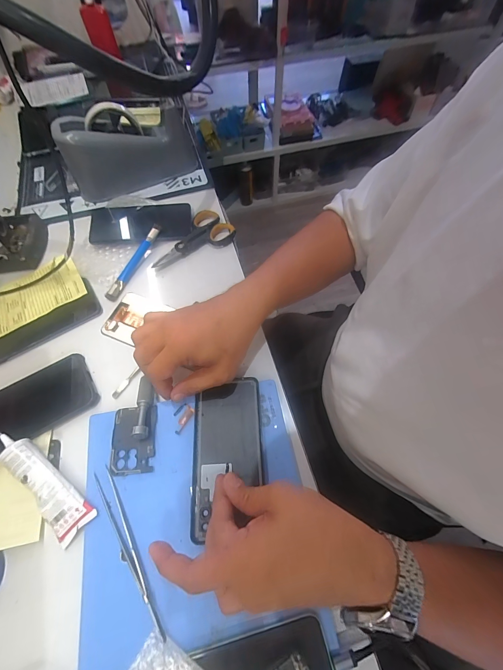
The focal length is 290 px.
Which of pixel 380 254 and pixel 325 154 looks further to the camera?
pixel 325 154

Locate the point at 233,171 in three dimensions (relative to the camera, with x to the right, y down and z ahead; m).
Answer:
(-0.082, -0.741, 1.325)

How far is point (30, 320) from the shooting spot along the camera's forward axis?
38.7 centimetres

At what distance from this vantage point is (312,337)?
0.593 meters

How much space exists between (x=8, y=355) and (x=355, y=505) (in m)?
0.527

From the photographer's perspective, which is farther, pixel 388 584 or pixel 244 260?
pixel 244 260

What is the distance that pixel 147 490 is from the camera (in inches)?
11.95

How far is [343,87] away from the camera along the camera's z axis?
55.24 inches

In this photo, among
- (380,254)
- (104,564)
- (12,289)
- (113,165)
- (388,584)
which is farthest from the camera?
(113,165)

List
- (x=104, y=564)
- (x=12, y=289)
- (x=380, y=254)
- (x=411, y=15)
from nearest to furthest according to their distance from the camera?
1. (x=104, y=564)
2. (x=380, y=254)
3. (x=12, y=289)
4. (x=411, y=15)

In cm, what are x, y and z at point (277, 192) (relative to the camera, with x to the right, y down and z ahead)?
(13.3, -73.8, 150.9)

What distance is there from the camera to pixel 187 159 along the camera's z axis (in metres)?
0.523

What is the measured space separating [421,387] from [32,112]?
3.125 ft

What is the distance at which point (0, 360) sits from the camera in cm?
37.7

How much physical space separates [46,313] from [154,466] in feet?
0.834

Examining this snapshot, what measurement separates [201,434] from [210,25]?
43.4 cm

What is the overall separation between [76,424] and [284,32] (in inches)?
52.51

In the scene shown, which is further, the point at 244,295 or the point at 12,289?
the point at 12,289

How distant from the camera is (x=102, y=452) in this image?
1.054 ft

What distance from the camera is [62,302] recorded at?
1.306ft

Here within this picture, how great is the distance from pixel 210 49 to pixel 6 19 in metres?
0.185

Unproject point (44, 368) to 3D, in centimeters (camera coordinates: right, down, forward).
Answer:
(-25.9, 4.2, 36.5)

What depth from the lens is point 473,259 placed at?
0.725 feet
